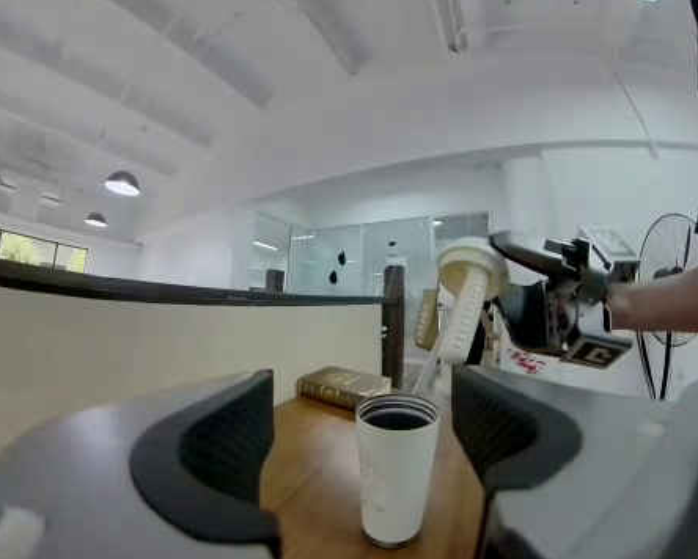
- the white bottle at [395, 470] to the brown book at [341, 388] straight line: 0.44 meters
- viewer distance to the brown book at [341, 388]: 0.60 meters
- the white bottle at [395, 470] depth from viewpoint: 0.18 meters
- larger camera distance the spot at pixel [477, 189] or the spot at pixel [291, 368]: The spot at pixel [477, 189]
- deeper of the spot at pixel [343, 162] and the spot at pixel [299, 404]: The spot at pixel [343, 162]
